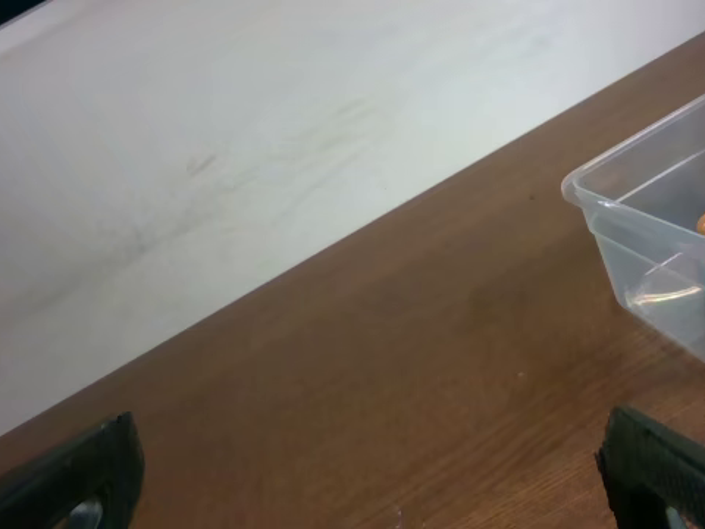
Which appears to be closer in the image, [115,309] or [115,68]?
[115,68]

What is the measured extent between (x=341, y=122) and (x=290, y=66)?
3.39 inches

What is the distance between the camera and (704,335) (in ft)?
0.808

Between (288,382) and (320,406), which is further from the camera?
(288,382)

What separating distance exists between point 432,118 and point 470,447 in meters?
0.436

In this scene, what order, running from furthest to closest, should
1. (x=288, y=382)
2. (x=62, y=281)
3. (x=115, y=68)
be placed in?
(x=62, y=281) > (x=115, y=68) > (x=288, y=382)

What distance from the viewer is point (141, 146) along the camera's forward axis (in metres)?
0.557

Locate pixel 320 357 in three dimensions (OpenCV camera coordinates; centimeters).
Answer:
(-2.8, 8.6, 44.3)

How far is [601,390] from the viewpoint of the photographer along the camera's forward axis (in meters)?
0.274

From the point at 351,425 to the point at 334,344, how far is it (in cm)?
10.7

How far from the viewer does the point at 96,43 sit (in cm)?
51.4

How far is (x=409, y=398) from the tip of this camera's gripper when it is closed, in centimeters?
26.0

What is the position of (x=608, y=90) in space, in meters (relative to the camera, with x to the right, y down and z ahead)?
(0.344, -0.234, 0.620)

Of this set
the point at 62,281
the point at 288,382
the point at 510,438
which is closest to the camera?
the point at 510,438

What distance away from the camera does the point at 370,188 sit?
62.3 centimetres

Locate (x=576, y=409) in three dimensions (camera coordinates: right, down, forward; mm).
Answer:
(132, 85, 272)

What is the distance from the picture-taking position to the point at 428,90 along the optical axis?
1.935 ft

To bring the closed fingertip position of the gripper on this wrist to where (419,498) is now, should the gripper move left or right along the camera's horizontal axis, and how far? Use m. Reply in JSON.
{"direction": "right", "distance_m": 0.036}

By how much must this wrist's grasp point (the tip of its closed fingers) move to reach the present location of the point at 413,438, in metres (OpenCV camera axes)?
(0.037, 0.081, 0.219)

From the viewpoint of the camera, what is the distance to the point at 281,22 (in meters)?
0.535

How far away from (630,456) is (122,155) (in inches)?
23.24

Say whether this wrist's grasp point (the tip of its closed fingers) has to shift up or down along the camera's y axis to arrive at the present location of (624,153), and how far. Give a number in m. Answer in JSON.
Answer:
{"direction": "up", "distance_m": 0.103}

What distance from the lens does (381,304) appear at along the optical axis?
46.6 centimetres

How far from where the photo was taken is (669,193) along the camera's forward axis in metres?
0.304

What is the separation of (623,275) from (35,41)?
1.942 ft

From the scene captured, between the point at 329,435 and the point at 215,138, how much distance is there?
37.6cm

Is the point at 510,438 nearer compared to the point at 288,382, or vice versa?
the point at 510,438
